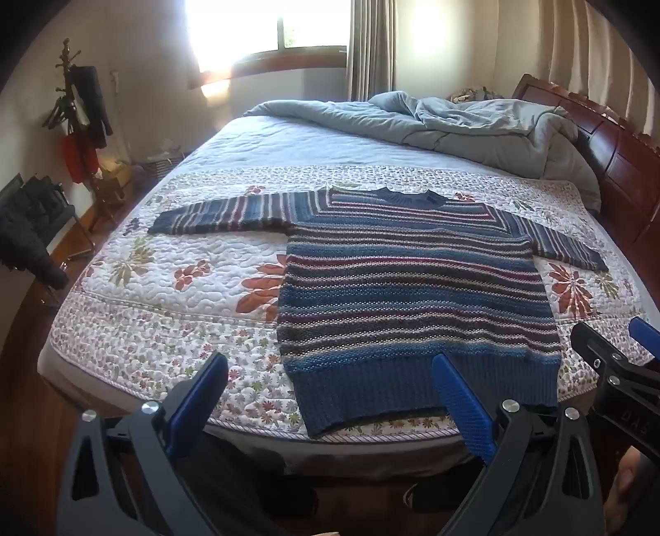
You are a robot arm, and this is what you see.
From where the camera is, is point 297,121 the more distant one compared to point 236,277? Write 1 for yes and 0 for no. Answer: 1
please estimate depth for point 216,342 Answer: 0.340 metres
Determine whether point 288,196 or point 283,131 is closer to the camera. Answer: point 288,196
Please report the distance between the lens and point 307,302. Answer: 0.380 metres
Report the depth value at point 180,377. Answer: 0.289 metres
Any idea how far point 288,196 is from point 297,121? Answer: 0.924 metres
